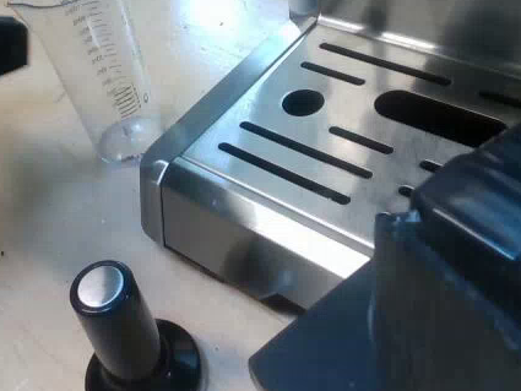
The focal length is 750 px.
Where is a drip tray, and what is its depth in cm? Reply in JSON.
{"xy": [275, 196], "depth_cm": 30.1}
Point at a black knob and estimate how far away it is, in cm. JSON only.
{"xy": [146, 356], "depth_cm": 28.8}
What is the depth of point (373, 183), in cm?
29.4
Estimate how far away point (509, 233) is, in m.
0.141
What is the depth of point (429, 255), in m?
0.097
